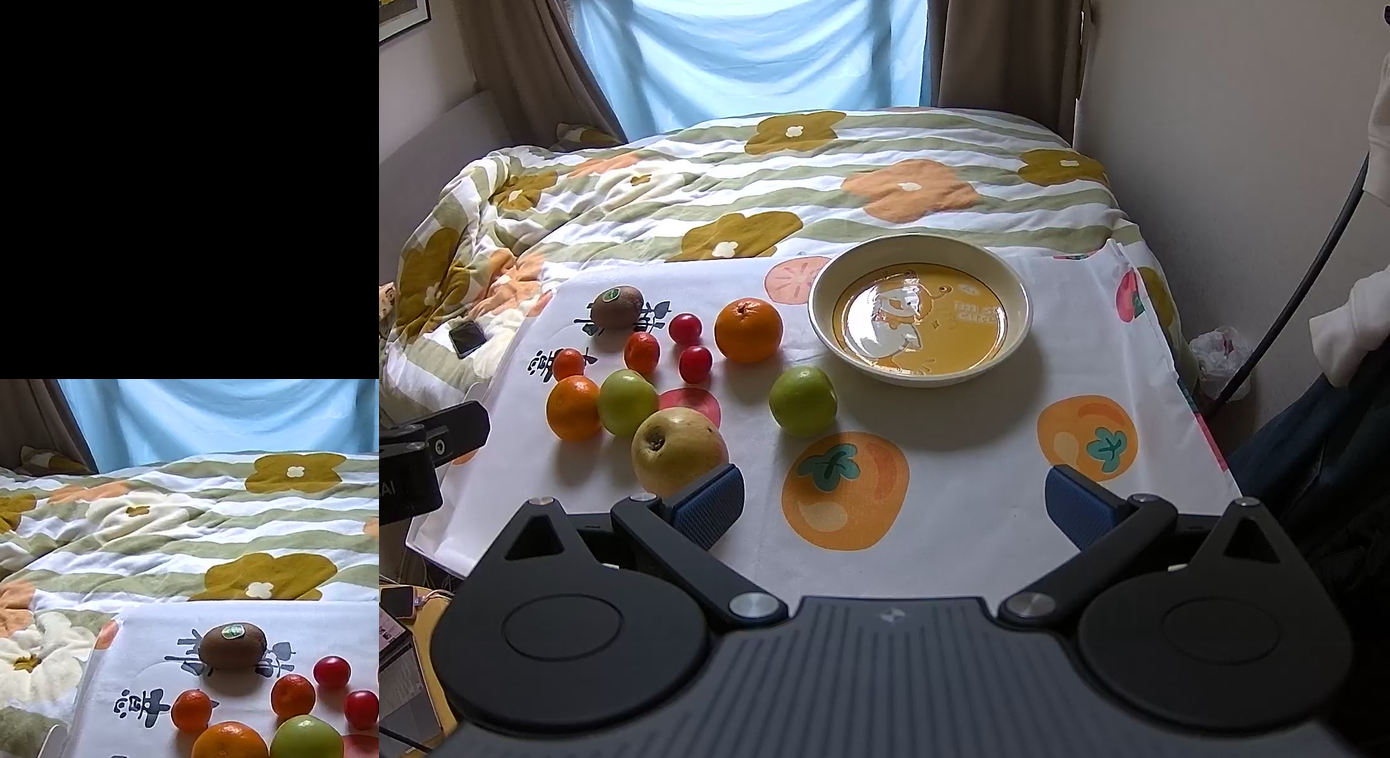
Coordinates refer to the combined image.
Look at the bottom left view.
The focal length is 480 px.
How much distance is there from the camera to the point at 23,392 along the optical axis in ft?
5.48

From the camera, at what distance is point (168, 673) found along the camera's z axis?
0.47 metres

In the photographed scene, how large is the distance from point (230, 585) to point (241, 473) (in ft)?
1.80

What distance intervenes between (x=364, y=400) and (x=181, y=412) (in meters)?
0.67

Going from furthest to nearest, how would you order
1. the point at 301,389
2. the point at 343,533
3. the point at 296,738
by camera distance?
the point at 301,389, the point at 343,533, the point at 296,738

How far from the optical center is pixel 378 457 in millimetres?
1338

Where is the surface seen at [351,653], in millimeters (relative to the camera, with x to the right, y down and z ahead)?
(160, 82, 452)

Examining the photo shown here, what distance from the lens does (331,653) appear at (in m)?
0.46

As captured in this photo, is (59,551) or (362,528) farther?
(59,551)

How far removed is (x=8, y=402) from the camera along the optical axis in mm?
1712

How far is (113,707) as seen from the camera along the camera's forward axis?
0.45m

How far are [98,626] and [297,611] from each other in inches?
18.89

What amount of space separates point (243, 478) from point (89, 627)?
0.68m

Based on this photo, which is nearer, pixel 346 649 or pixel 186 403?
pixel 346 649

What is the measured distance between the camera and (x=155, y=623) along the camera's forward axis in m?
0.55

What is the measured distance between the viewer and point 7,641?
0.92 m

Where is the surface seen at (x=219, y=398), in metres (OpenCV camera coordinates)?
(0.088, -0.627, 1.694)

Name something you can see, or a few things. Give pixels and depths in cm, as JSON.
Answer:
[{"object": "flowered quilt", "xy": [298, 526], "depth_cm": 107.2}, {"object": "kiwi", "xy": [232, 645], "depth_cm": 44.7}]
